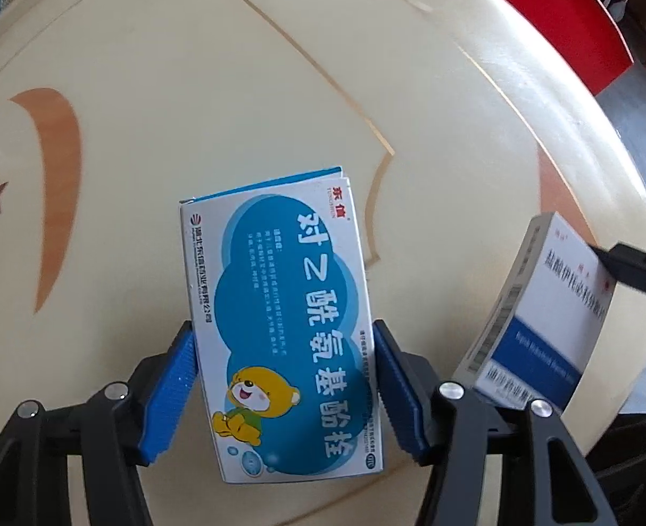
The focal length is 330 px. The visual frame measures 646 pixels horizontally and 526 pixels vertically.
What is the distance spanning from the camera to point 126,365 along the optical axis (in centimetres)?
14.5

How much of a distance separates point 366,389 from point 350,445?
2.3cm

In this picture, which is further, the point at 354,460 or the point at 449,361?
the point at 449,361

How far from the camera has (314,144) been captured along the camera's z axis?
0.163 metres

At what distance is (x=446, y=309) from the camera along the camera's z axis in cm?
15.6

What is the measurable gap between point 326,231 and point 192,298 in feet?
0.167

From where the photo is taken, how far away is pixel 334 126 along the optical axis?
0.542 ft

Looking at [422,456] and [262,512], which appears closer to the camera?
[422,456]

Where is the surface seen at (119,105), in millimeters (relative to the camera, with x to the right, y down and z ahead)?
(-128, -100, 162)

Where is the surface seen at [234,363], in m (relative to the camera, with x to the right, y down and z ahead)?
(-0.029, 0.034, 0.104)

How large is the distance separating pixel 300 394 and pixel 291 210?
6.2 cm

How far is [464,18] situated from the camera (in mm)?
183

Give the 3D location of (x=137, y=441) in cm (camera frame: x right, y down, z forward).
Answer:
(-4.3, 4.4, 6.1)

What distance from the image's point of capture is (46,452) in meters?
0.049

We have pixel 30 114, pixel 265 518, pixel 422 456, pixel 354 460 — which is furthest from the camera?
pixel 30 114

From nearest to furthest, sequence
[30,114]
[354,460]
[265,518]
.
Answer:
[354,460], [265,518], [30,114]

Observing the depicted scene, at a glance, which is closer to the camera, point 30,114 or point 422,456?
point 422,456

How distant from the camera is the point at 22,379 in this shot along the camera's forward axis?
13.8 centimetres

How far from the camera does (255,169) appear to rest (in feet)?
0.526

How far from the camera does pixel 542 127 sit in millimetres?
174

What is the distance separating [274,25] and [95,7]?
0.623 feet

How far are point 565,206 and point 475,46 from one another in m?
0.127

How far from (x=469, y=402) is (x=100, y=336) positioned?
174 millimetres
